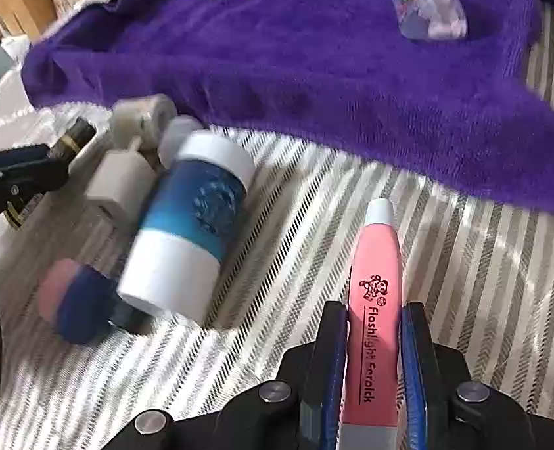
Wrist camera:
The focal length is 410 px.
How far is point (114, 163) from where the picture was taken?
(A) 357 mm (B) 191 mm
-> B
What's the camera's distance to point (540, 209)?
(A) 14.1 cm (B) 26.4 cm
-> A
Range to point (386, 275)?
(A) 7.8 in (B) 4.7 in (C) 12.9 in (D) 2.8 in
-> B
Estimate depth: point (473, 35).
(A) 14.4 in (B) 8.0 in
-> B
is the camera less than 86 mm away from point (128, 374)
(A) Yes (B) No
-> B
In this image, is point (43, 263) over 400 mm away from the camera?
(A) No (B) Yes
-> A
